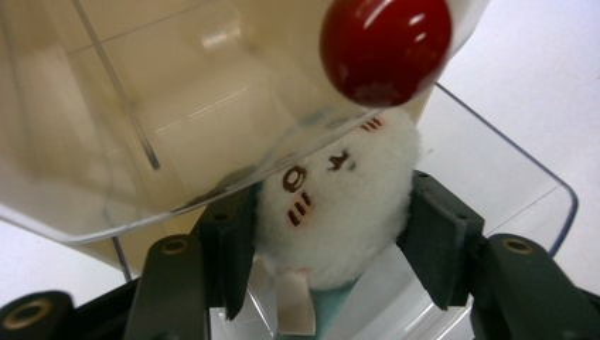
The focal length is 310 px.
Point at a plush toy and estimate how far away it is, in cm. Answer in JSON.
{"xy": [331, 211], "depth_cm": 7.3}
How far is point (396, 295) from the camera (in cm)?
15.3
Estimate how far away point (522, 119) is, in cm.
21.0
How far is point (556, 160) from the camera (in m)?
0.192
